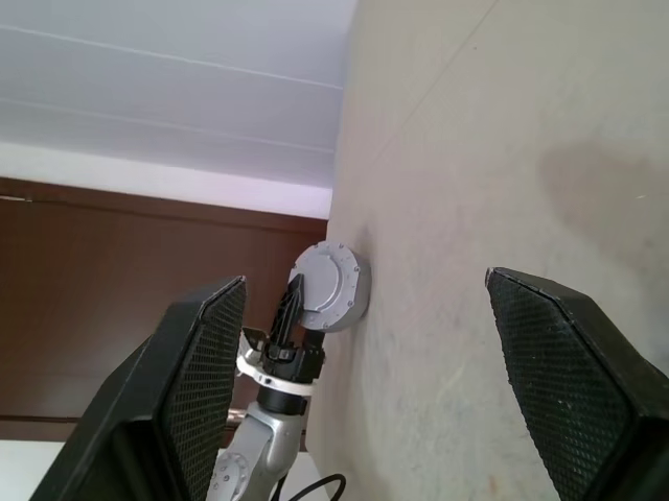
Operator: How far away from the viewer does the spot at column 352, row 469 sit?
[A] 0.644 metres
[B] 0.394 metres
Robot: [B] 0.394 metres
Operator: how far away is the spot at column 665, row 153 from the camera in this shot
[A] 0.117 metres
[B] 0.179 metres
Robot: [A] 0.117 metres
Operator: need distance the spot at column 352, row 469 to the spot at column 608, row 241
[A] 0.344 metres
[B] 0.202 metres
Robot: [A] 0.344 metres
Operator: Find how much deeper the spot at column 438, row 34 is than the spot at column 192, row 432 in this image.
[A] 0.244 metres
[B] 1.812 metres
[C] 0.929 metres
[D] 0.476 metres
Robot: [A] 0.244 metres
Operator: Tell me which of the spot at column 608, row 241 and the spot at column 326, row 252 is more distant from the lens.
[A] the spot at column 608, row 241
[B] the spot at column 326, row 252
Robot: [B] the spot at column 326, row 252
